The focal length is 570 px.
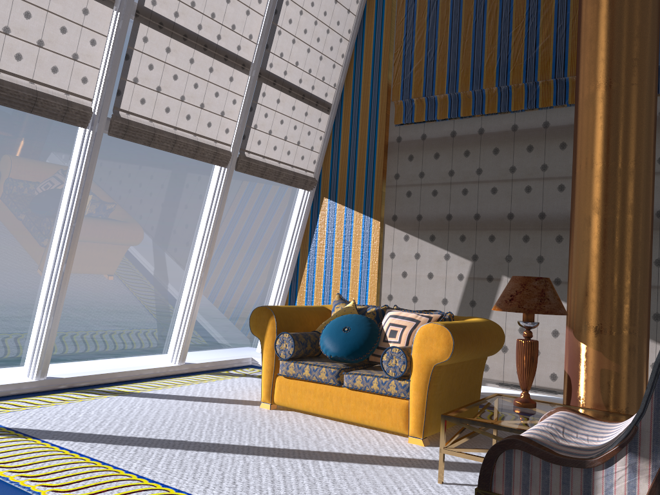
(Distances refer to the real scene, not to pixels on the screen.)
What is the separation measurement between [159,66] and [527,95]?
11.5 ft

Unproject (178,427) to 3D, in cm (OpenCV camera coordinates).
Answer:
(-111, 118, 387)

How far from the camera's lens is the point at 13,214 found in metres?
23.8

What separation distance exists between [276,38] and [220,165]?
145 cm

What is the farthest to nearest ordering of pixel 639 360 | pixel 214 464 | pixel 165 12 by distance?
pixel 165 12, pixel 639 360, pixel 214 464

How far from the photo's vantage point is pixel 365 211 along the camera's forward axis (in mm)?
6667

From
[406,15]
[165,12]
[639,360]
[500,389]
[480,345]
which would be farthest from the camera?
[406,15]

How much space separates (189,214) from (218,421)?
85.9ft

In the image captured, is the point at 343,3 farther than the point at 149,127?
Yes

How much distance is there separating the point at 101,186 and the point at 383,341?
25.1 meters

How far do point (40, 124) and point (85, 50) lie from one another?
923 inches

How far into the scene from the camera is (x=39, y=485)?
271 centimetres

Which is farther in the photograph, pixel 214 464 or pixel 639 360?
pixel 639 360

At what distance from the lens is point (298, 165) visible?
673 centimetres

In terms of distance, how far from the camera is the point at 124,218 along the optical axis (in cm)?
2717

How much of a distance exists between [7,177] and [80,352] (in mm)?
8323

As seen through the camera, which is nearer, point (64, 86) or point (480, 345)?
point (480, 345)

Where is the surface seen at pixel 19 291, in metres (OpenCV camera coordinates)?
(-13.61, 1.61, 24.11)

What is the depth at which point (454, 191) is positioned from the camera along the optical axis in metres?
6.10

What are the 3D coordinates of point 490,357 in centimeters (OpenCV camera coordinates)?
(149, 104, 575)

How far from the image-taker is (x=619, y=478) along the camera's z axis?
6.18ft

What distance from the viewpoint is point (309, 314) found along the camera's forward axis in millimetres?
4964

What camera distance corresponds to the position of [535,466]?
2032 millimetres
